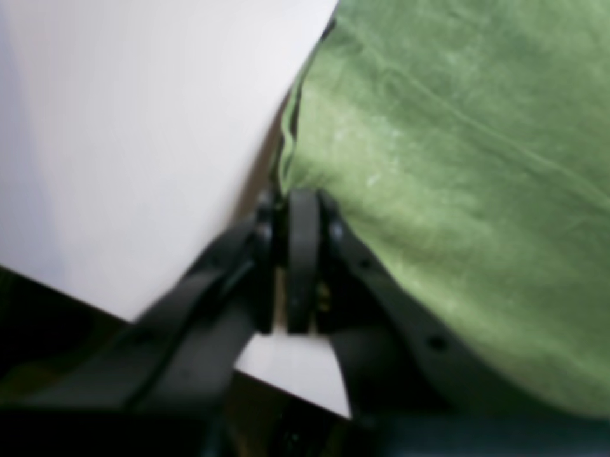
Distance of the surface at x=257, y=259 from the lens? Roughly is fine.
4 in, roughly.

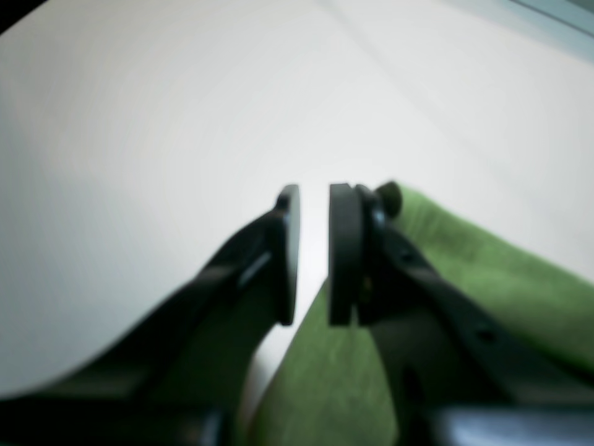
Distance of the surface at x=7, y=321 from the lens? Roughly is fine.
7 in, roughly.

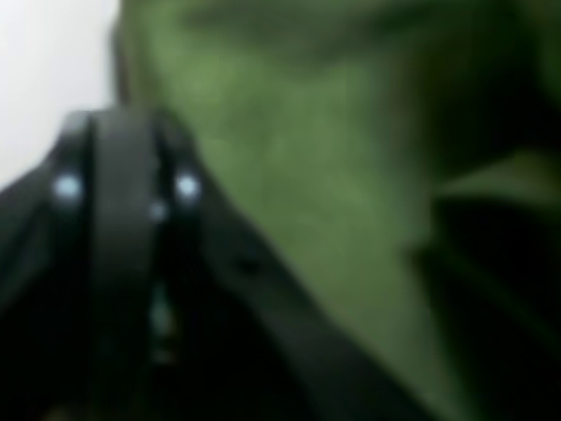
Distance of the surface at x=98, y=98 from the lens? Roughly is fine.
5 in, roughly.

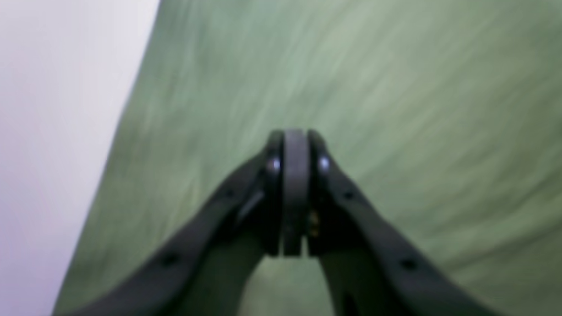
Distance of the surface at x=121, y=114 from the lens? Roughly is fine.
7 in, roughly.

